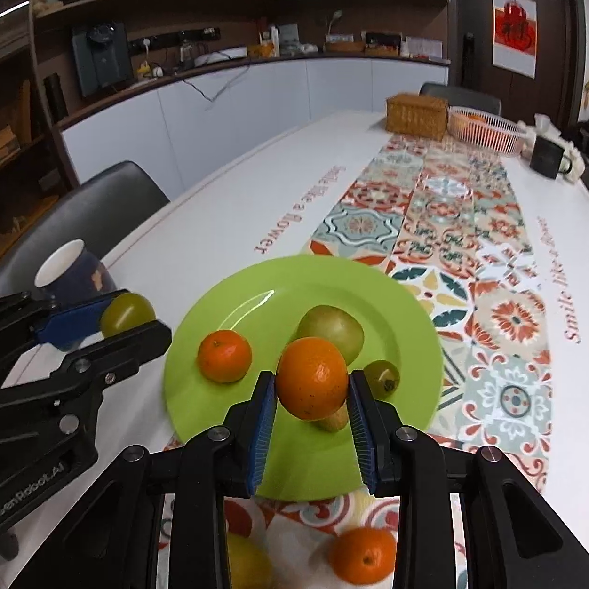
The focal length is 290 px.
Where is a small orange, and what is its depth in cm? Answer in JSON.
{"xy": [225, 354], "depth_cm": 20.2}
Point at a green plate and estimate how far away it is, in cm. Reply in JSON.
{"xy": [264, 301], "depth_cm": 27.1}
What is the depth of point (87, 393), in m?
0.072
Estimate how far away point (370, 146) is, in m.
0.583
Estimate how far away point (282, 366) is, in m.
0.116
